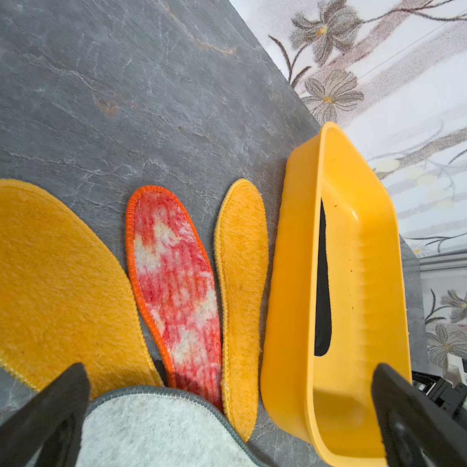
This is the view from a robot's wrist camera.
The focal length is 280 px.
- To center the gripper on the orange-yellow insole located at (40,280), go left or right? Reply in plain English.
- The answer is left.
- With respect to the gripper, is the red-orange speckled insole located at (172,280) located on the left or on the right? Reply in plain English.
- For the red-orange speckled insole located at (172,280), it's left.
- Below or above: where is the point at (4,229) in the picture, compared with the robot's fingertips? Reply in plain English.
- In the picture, the point at (4,229) is above the robot's fingertips.
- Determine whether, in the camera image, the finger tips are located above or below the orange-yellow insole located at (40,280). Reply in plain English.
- In the camera image, the finger tips are below the orange-yellow insole located at (40,280).
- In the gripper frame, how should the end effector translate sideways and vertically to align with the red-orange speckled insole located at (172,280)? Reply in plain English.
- In gripper coordinates, pointing the fingers straight at the red-orange speckled insole located at (172,280) calls for a shift of 4.9 cm to the left and 5.3 cm down.
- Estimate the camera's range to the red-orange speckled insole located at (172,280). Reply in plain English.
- Depth: 22.6 cm.
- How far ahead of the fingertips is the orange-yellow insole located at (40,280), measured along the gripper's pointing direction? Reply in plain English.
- 7.0 cm.
